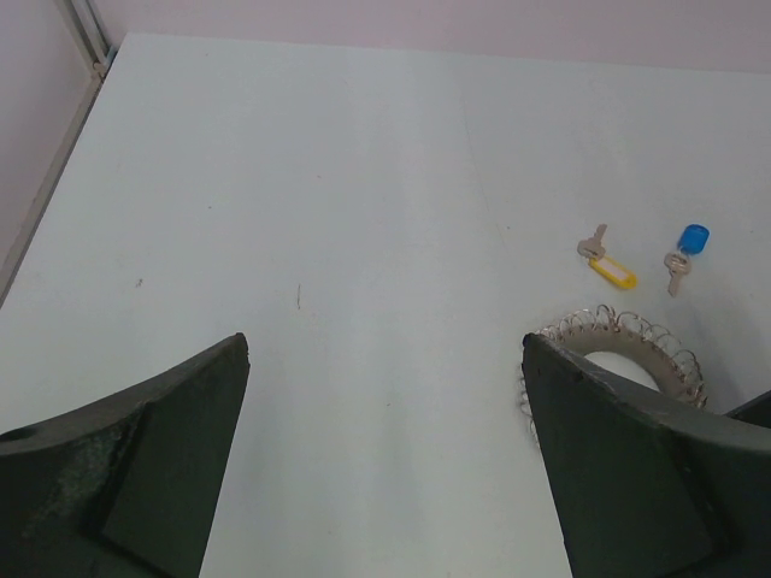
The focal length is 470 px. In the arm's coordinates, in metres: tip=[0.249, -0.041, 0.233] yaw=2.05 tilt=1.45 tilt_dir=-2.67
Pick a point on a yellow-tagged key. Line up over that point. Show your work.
Yellow-tagged key: pixel (607, 266)
Spot straight below the gripper: (364, 486)
Offset right in the picture ≈ 0.234 m
Offset up in the picture ≈ 0.205 m
Picture right, in the arm's axes = (cos(yaw), sin(yaw)) = (cos(2.05), sin(2.05)) = (-0.461, 0.887)
Picture up, in the arm's axes = (-sin(yaw), cos(yaw)) = (-0.887, -0.461)
Move = offset right · picture right + offset up · picture up = 0.234 · (-0.461, 0.887) + 0.205 · (-0.887, -0.461) = (-0.290, 0.113) m
New position = tip + move = (0.249, -0.041) + (-0.290, 0.113) = (-0.041, 0.072) m
Length of the move = √((-0.290)² + 0.113²) = 0.311 m
Lined up before moving (within 0.02 m)? 0.311 ≥ 0.02, so no
